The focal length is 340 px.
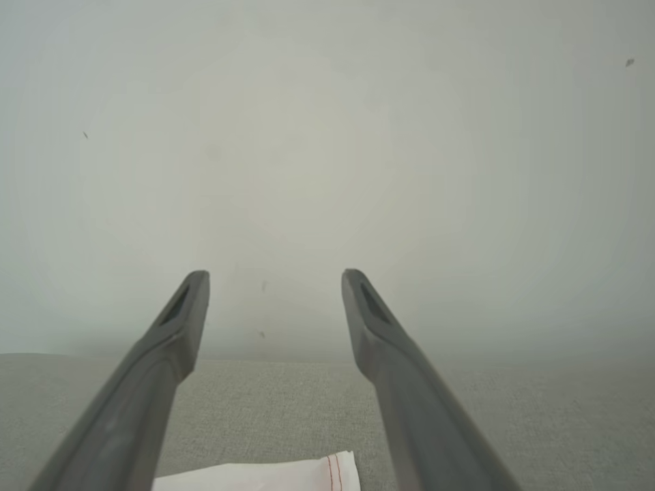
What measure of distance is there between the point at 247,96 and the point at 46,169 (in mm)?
329

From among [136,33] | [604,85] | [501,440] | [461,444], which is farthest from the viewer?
[136,33]

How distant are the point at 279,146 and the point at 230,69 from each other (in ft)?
0.296

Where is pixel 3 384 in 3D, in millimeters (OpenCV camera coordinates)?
(-380, 166, 340)

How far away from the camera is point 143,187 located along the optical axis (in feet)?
1.341

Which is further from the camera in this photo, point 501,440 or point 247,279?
point 247,279

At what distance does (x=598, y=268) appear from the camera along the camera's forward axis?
353 millimetres

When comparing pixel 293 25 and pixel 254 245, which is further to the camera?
pixel 254 245

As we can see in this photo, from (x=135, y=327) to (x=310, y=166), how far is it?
43.1cm

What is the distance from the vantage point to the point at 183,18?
12.20 inches

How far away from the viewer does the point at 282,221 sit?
1.298 ft

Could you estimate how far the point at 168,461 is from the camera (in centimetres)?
23.3

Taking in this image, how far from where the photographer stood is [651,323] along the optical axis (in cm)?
36.9

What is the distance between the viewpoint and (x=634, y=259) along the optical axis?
34.2 centimetres

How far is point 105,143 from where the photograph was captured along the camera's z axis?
1.276 feet

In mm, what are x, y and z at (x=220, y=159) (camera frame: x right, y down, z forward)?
(-123, -99, 373)

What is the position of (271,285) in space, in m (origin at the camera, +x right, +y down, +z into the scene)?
(-0.076, 0.054, 0.445)

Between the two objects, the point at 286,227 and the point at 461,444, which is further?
the point at 286,227

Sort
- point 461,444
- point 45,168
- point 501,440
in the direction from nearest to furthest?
point 461,444
point 501,440
point 45,168

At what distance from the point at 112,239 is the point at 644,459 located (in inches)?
22.90

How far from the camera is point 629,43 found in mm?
270

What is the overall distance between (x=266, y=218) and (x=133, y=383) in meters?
0.342

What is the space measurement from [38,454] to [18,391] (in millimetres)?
129
